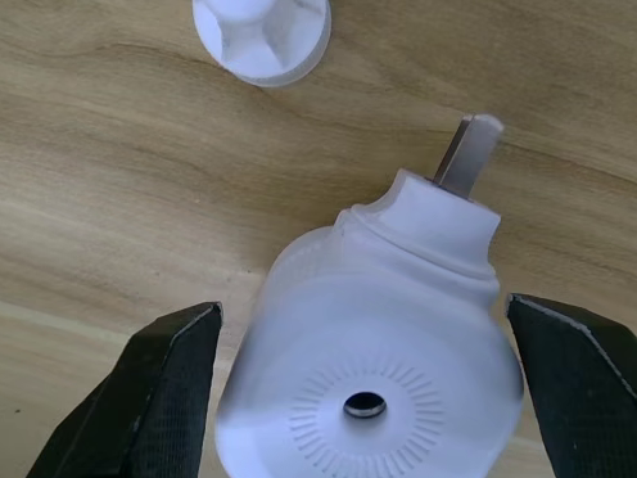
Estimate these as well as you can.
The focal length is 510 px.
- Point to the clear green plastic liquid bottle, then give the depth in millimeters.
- This image doesn't seem to have a clear green plastic liquid bottle in it.
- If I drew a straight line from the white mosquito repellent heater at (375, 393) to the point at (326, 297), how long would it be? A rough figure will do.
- 20 mm
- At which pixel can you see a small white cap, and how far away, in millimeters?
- (262, 14), 87 mm
